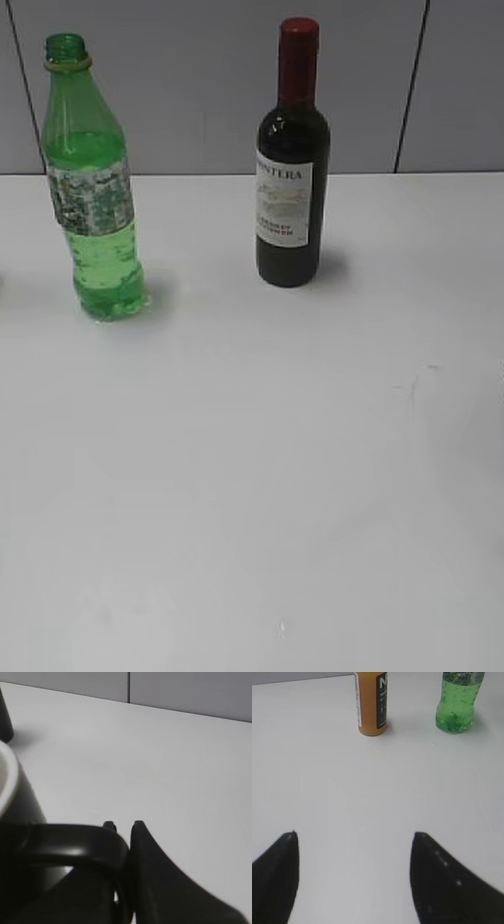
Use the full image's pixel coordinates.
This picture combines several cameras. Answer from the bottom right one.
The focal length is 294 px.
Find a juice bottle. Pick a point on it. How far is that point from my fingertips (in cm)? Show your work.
Where the fingertips would meet: at (354, 855), depth ≈ 12.0 cm
Juice bottle: at (371, 692), depth ≈ 42.3 cm
Forward = object depth - fingertip depth = 42.3 - 12.0 = 30.3 cm
Right of the fingertips ≈ 3.0 cm
Down from the fingertips ≈ -15.3 cm
Distance = sqrt(forward^2 + right^2 + down^2) = sqrt(30.3^2 + 3.0^2 + (-15.3)^2) = 34.1 cm
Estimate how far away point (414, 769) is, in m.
0.426
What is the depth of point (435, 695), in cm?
55.4
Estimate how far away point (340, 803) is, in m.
0.389
